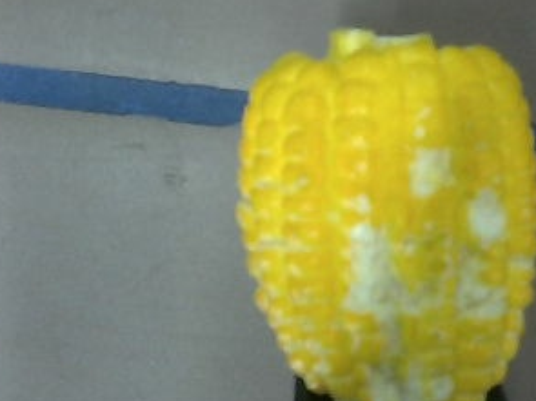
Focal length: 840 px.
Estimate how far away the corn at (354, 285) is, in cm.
13.9
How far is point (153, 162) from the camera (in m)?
0.22
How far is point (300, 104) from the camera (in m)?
0.14
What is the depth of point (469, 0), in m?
0.21
